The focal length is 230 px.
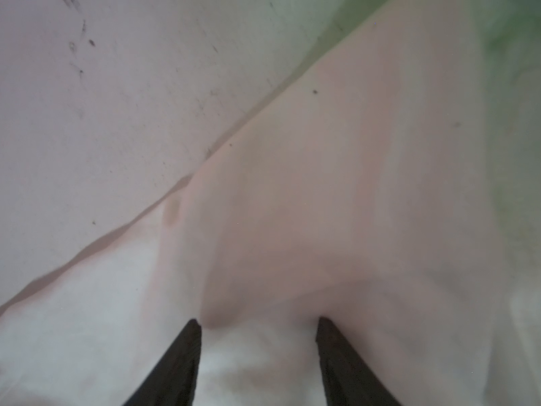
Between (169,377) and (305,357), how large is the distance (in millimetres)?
61

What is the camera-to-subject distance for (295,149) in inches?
3.93

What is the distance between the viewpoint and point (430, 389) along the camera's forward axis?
0.092 meters

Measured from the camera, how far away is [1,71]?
0.142 meters

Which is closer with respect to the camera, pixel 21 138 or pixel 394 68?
pixel 394 68

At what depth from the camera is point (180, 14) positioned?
0.110 meters

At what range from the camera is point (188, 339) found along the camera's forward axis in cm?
7.8

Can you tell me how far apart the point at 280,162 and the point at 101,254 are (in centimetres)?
11.2

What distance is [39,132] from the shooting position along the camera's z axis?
0.135 m

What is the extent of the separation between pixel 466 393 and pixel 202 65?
16.8cm

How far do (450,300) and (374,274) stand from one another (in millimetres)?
27

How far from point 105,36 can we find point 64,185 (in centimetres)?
8.4

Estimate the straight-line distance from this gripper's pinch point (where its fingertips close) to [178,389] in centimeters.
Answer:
3.5

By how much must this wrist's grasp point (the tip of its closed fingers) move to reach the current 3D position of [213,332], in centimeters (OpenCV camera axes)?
(-2.2, 0.9, 1.5)

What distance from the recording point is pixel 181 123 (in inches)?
4.40

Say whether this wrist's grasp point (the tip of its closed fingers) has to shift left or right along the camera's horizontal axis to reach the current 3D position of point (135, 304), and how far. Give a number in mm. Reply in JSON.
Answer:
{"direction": "left", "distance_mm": 67}

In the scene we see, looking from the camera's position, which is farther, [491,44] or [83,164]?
[83,164]

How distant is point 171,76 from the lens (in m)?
0.112

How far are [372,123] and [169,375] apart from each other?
0.106 metres

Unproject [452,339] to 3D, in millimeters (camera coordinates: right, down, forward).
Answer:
(68, 48, 90)

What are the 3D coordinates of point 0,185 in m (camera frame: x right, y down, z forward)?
(-0.185, -0.011, 0.145)

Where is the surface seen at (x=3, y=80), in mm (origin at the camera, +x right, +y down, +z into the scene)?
(-179, -77, 142)

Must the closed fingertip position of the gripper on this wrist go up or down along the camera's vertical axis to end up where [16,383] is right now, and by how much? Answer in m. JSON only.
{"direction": "down", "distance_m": 0.063}

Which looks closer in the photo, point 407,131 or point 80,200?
point 407,131

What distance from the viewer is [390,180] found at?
0.092 m
